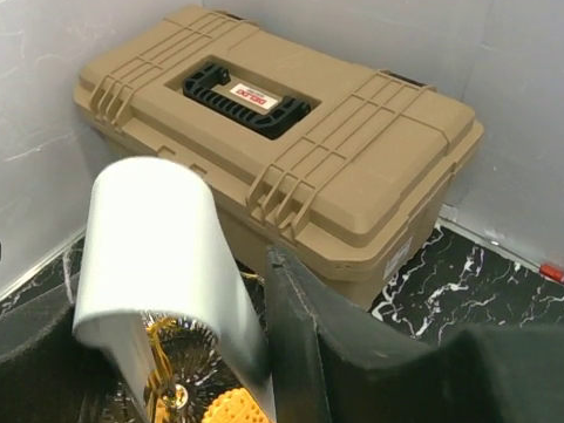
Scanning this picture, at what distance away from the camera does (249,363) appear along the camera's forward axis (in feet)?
0.402

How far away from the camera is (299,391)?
0.311 ft

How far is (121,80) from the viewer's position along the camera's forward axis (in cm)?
58.0

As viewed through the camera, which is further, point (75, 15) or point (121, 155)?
point (121, 155)

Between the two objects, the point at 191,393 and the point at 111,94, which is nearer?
the point at 191,393

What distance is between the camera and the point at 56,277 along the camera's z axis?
66.7 cm

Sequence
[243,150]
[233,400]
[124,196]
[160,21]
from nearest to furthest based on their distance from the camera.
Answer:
[124,196], [233,400], [243,150], [160,21]

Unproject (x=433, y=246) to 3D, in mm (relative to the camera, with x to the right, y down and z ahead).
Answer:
(191, 45, 682)

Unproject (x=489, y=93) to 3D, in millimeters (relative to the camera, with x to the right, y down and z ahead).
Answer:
(228, -132, 591)

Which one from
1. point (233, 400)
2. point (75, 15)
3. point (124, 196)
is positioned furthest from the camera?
point (75, 15)

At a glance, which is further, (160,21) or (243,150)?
(160,21)

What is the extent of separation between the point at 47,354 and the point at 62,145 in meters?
0.660

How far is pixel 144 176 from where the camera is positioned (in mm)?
112

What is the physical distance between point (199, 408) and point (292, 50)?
43.2 centimetres

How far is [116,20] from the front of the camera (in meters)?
0.650

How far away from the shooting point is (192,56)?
60.6 centimetres

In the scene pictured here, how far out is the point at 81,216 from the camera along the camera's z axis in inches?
29.96

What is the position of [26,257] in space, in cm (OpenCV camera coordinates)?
(-37.3, 6.7, 70.3)

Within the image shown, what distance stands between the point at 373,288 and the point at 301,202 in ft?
0.561

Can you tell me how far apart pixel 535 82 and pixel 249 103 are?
29.8 centimetres

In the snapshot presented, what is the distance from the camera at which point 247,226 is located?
51.0 centimetres

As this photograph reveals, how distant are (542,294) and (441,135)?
0.261 m

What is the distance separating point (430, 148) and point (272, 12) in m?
0.335
